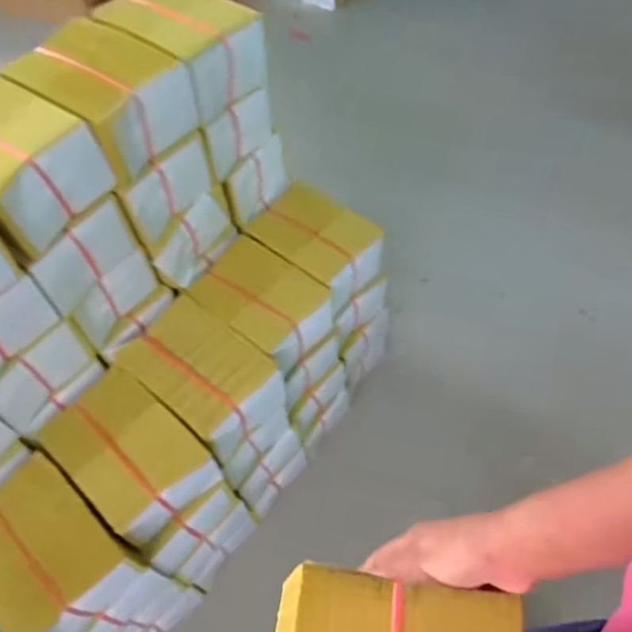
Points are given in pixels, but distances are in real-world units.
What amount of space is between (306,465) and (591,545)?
35.64 inches

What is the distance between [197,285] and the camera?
1.029 metres

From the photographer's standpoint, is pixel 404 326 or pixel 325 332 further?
pixel 404 326

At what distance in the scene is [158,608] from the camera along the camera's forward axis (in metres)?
1.026

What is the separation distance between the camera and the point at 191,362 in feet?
3.177

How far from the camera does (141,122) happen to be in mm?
837

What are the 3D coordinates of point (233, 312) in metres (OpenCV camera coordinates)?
(-0.136, -0.007, 1.013)

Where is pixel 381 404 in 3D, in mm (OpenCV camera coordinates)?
(153, 207, 1445)

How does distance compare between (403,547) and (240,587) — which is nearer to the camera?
(403,547)

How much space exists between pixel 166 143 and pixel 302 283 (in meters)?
0.315

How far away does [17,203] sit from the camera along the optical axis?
0.743 meters

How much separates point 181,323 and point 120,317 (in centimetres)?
10.3

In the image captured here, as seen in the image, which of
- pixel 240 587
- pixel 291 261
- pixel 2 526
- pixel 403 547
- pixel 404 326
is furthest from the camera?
pixel 404 326

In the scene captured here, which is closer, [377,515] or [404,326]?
[377,515]

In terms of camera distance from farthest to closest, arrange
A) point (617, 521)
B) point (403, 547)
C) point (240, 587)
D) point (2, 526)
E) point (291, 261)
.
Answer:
point (240, 587) > point (291, 261) > point (2, 526) > point (403, 547) > point (617, 521)

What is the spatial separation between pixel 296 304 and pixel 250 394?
0.171 metres

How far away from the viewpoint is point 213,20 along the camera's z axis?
0.856 m

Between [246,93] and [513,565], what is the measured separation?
779 millimetres

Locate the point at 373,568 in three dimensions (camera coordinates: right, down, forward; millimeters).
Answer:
(46, 202, 497)

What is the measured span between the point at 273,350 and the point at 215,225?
9.92 inches

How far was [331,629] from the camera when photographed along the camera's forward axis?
417 mm

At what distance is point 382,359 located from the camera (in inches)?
57.93

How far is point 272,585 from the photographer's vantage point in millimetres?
1252
